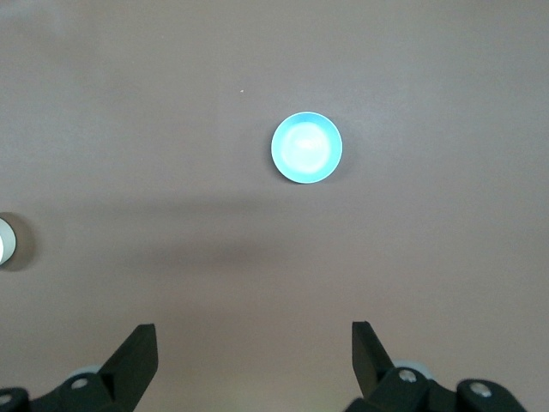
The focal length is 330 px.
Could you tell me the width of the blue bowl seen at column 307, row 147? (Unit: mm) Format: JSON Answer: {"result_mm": 122}
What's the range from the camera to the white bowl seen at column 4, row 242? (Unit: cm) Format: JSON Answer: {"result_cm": 61.2}
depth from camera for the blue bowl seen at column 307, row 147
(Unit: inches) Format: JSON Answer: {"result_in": 23.4}
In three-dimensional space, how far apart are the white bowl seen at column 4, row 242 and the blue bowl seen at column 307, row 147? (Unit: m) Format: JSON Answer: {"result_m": 0.588}
